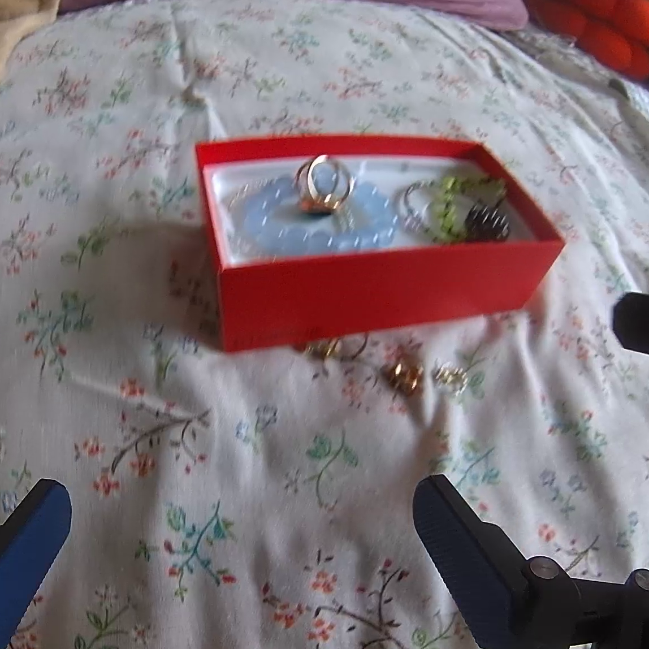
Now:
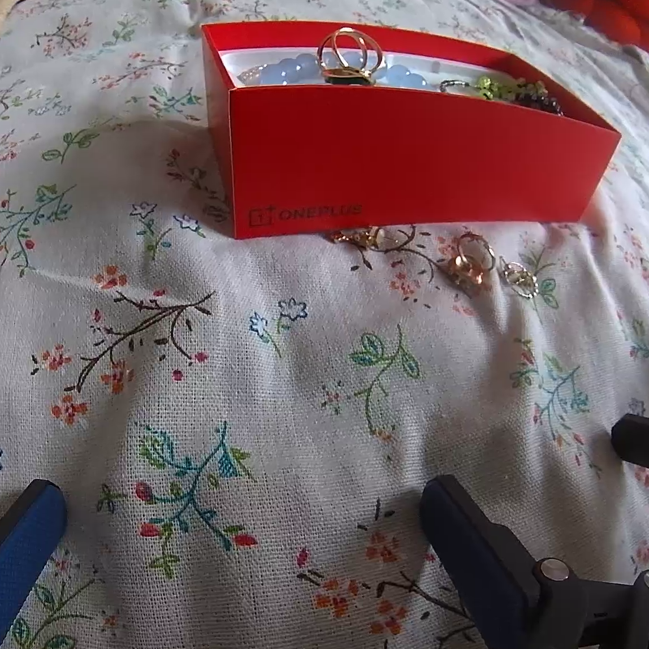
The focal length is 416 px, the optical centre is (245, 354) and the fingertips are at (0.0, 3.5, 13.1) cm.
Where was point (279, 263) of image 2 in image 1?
[257, 377]
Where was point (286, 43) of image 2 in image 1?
[270, 156]
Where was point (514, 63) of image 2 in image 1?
[481, 155]
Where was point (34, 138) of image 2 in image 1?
[50, 232]
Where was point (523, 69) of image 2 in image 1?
[488, 162]
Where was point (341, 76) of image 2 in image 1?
[315, 206]
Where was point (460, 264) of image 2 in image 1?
[399, 372]
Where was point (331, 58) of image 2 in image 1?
[306, 188]
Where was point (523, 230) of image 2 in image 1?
[463, 329]
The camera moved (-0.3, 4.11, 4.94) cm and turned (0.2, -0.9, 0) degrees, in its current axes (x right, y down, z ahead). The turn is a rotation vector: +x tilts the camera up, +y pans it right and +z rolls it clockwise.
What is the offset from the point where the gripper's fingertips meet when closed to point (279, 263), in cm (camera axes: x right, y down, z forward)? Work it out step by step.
In image 1: (257, 377)
Lens distortion: small
Corrected for the turn = (257, 377) rotated by (-0.2, 0.9, 0) degrees = (264, 378)
Shift in y = 378 − 263 = 115 px
Pixels from centre = 378 − 354 = 24 px
Depth = (focal length × move down − pixels from centre × move ahead) ÷ shift = (416 × 4.11 − 24 × 4.94) ÷ 115 = (1709.76 − 118.56) ÷ 115 = 1591.2 ÷ 115 = 13.8 cm
Right of the camera = (x − centre x) × depth ÷ focal length = (279 − 245) × 13.8 ÷ 416 = 1.1 cm
Down from the camera = (y − centre y) × depth ÷ focal length = (263 − 354) × 13.8 ÷ 416 = -3.0 cm
From the fingertips = (right, down, depth) − fingertips = (1.1, -3.0, 13.8) − (0.0, 3.5, 13.1) = (1.1, -6.5, 0.7) cm
Is that point where the fingertips would close? no
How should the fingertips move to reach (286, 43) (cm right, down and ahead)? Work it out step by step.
In image 1: (270, 156)
Lens distortion: too large to triangulate
Depth ≈ 15.4 cm
Right of the camera ≈ 1.9 cm
Down from the camera ≈ -14.6 cm
From the fingertips = (right, down, depth) − fingertips = (1.9, -14.6, 15.4) − (0.0, 3.5, 13.1) = (1.9, -18.1, 2.3) cm
Is that point where the fingertips would close? no
